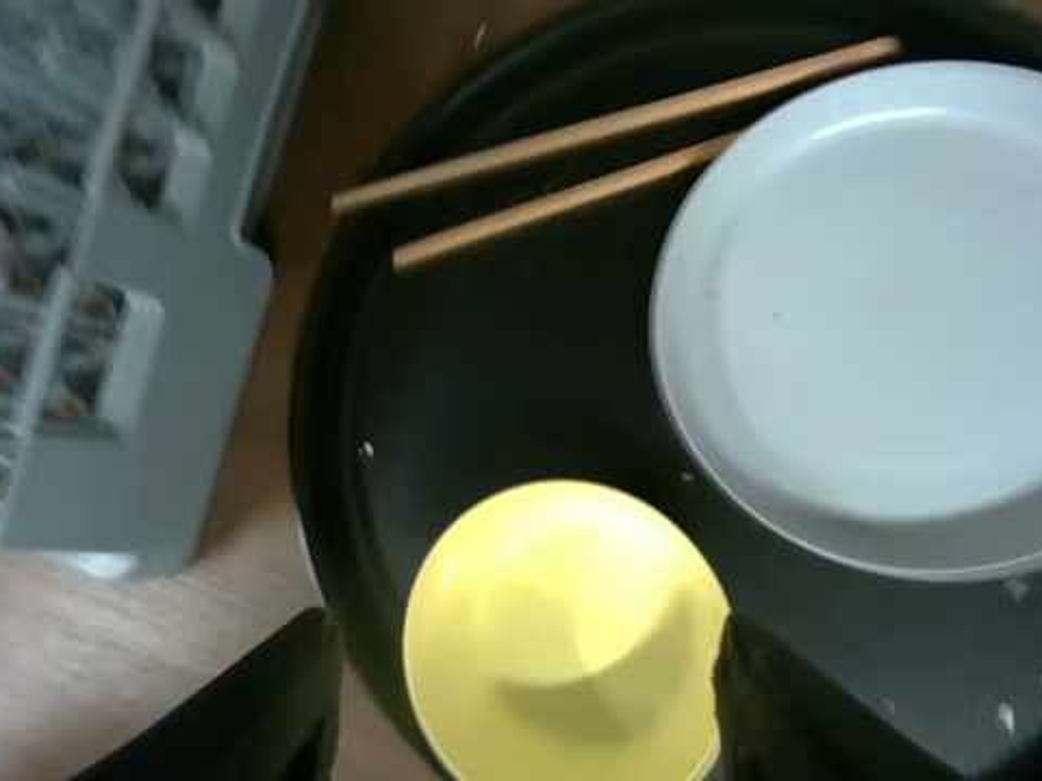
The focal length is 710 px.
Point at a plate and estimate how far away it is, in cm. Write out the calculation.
Position in the image: (936, 335)
Opposite edges: (937, 61), (937, 578)
Size in pixels = 578 - 61 = 517 px
Real size ≈ 18.7 cm
Distance = focal length · real size / size in pixels = 710 · 18.7 / 517 = 25.7 cm
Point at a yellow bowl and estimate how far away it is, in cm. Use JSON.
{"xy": [565, 617], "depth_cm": 28.3}
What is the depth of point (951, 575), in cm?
24.0
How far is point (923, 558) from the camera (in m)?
0.248
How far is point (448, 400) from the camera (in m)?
0.321
